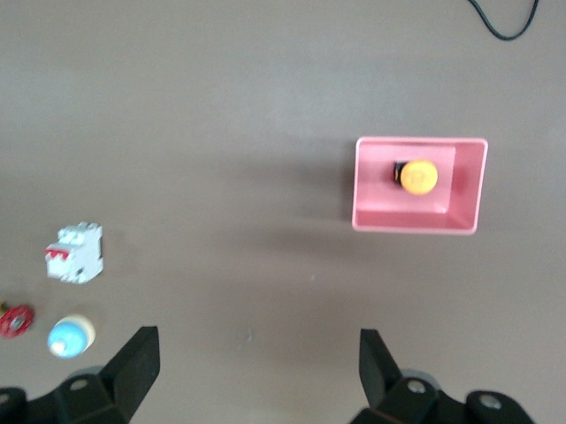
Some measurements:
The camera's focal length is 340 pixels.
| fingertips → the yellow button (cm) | 29 |
